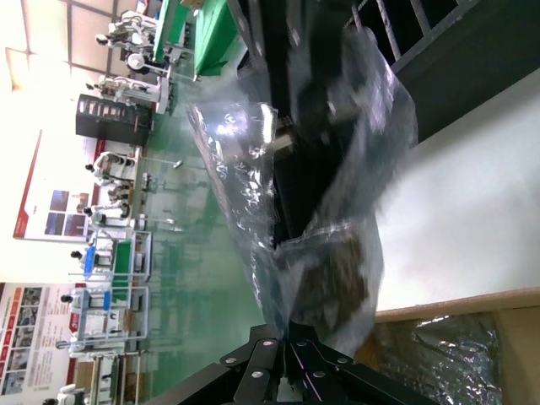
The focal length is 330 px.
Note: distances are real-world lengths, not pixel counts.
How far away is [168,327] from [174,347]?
45.0 centimetres

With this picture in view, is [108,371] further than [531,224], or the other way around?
[108,371]

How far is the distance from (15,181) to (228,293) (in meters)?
5.907

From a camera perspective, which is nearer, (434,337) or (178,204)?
(434,337)

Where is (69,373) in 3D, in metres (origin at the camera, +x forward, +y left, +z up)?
(5.918, 3.584, -3.119)

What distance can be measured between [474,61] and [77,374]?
699.6 centimetres

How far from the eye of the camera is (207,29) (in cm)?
174.5

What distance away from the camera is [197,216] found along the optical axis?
13.691ft

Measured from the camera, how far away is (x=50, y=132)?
22.858 feet

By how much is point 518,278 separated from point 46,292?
24.439 feet

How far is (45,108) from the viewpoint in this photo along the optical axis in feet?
23.129

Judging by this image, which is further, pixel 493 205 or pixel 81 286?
pixel 81 286

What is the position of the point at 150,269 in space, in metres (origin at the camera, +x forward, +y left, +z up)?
(6.253, 2.219, -1.300)

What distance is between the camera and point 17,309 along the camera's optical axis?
5875mm

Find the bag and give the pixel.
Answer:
(329, 176)

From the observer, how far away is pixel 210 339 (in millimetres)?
3293

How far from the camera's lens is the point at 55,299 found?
615.2cm

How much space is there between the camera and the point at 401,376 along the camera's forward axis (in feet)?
1.439
